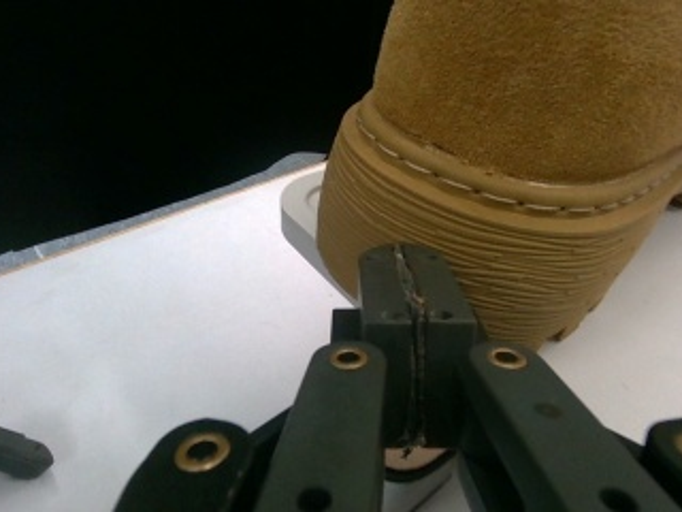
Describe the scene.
A dark gripper with closed jaws and brass-coloured rings at its joints reaches over a white surface. Just beyond it is the end of a tan suede boot or shoe with a ridged rubber edge and a line of stitching, with a pale grey flat object partly behind it. The background past the surface's edge is black, and a small dark object sits at the left edge.
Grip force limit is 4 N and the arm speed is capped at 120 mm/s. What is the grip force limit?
The grip force limit is 4 N.
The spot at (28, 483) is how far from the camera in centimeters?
25.8
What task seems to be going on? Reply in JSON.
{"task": "handling or approaching a tan suede boot or shoe with a gripper", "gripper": "closed"}
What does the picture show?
It shows a dark robotic gripper close to a tan suede boot or shoe on a white surface.
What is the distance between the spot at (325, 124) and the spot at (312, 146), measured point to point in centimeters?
8.1
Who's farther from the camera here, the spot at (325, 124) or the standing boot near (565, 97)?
spot at (325, 124)
